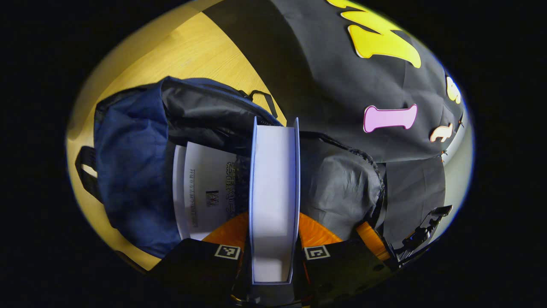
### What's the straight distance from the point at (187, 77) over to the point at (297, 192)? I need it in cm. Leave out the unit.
27.3

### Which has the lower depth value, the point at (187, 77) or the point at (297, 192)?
point at (297, 192)

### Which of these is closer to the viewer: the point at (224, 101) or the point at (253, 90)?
point at (224, 101)

